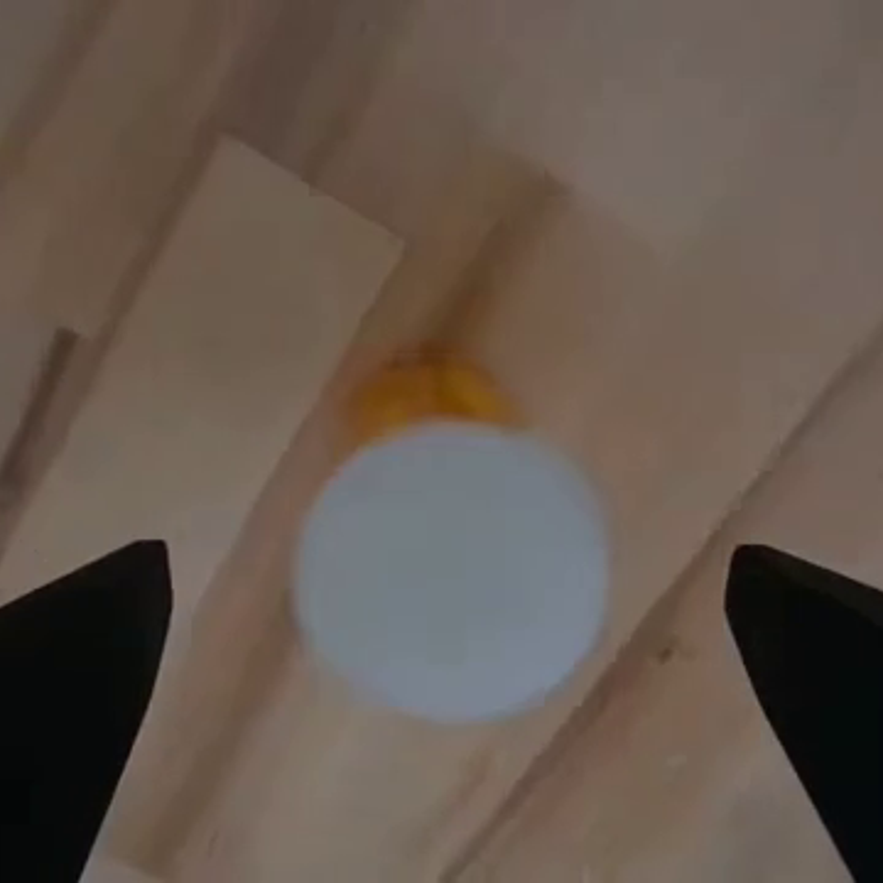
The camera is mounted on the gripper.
Measure how far the orange white-capped bottle seen at column 447, row 562 is from the gripper's fingertips. Report lengths in cm. Tell me briefly. Around 0.4 cm, I'd say.
